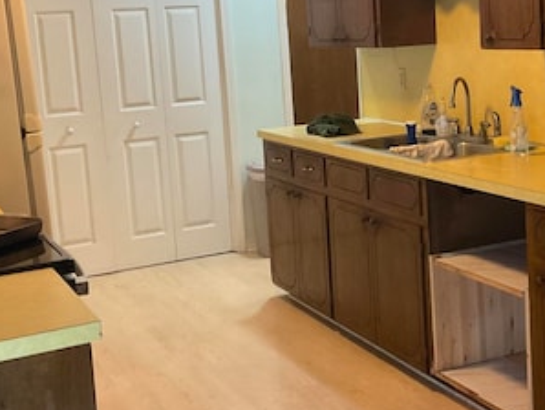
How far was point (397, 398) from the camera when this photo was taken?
358 cm

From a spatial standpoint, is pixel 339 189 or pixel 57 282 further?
pixel 339 189

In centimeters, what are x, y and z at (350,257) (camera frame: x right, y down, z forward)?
(35, 23, 409)

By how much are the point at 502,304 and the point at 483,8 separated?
1175 mm

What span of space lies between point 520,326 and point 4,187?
7.04ft

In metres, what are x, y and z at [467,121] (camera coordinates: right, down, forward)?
(0.89, -0.38, 4.13)

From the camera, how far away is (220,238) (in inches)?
239

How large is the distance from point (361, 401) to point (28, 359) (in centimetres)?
188

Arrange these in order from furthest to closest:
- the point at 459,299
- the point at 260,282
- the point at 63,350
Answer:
the point at 260,282 → the point at 459,299 → the point at 63,350

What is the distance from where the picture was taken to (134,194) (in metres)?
5.83

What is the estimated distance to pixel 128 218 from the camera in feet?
19.2

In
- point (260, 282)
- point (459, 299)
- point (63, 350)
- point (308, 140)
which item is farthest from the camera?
point (260, 282)

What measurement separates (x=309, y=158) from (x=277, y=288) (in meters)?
1.12

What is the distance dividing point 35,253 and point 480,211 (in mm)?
1684

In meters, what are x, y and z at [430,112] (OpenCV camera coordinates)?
(0.74, -0.43, 4.28)

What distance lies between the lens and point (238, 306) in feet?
16.2

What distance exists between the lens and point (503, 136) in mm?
3816

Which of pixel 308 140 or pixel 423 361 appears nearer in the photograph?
pixel 423 361

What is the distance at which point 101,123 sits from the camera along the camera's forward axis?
5676 mm

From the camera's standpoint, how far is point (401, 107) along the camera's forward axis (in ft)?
15.3

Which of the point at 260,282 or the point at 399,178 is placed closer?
the point at 399,178

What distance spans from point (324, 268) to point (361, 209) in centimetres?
52

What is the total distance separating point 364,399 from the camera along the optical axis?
3599 millimetres
